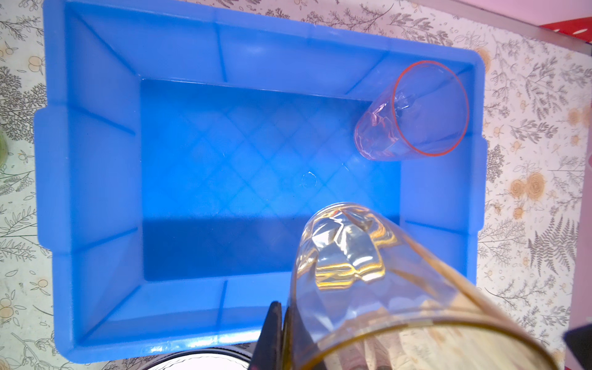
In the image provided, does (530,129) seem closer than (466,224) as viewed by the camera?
No

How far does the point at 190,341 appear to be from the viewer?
16.1cm

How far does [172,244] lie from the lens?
24.1cm

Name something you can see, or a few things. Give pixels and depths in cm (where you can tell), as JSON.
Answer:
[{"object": "amber glass", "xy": [368, 288]}, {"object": "blue plastic bin", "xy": [96, 160], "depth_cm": 16.6}]

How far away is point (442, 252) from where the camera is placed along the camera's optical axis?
0.236 metres

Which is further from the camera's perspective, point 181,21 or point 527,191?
point 527,191

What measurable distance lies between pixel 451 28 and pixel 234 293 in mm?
457

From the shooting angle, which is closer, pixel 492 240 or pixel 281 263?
pixel 281 263

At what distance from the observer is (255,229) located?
0.259 meters

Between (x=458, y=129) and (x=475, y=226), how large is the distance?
93mm

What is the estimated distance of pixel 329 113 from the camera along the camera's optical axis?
0.271 m

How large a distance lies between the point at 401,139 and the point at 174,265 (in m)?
0.274

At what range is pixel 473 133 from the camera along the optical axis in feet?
0.676

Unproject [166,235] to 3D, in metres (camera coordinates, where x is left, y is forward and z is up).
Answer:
(0.140, 0.240, -0.045)

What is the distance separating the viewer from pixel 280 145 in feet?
0.855

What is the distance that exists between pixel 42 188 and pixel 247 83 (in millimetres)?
194

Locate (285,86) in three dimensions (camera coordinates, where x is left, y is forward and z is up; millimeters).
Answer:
(4, 245, 119)

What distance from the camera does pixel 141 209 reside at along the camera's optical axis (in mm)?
233
